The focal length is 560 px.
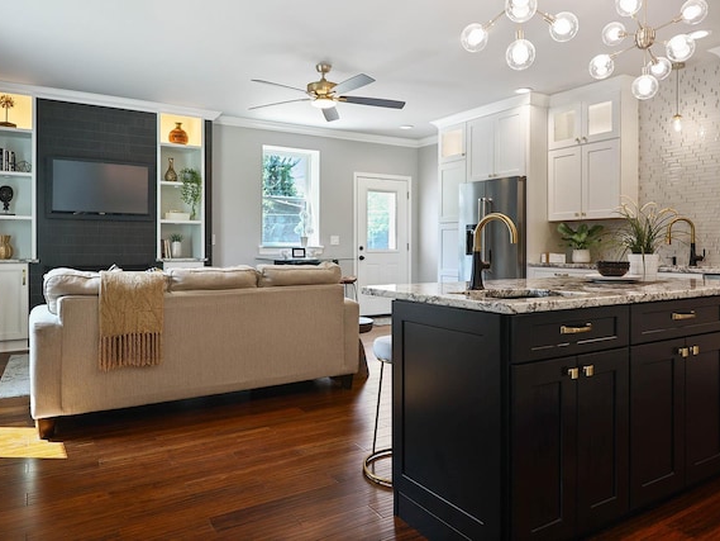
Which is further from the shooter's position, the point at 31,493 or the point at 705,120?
the point at 705,120

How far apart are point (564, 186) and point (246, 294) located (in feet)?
12.2

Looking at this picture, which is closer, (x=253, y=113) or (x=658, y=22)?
(x=658, y=22)

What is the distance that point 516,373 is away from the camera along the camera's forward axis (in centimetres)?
166

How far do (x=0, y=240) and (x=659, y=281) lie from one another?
19.2 feet

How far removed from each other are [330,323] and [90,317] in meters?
1.52

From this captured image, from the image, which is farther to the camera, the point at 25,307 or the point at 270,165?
the point at 270,165

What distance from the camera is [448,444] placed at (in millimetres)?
1887

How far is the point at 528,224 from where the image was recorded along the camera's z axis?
19.1ft

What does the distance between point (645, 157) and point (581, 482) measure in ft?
14.5

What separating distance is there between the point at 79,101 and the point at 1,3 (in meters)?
2.18

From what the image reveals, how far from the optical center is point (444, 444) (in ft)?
6.25

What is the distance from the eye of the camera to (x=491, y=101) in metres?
6.12

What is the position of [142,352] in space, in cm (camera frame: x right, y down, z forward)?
(-124, 47, 320)

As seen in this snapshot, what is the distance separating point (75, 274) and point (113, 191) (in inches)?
126

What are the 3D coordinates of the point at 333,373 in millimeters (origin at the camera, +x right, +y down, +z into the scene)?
(-187, 722, 3932)

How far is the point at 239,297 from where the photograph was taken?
3.55 m

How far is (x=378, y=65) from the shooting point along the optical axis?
16.2 ft

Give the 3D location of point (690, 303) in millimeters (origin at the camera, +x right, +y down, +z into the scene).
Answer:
(1299, 129, 2177)

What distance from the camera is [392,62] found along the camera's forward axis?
4880 mm

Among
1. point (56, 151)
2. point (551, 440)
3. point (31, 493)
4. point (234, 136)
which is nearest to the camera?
point (551, 440)

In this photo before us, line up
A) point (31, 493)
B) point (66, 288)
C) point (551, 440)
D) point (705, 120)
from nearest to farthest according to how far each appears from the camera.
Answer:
point (551, 440) → point (31, 493) → point (66, 288) → point (705, 120)

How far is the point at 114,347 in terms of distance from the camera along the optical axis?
312cm
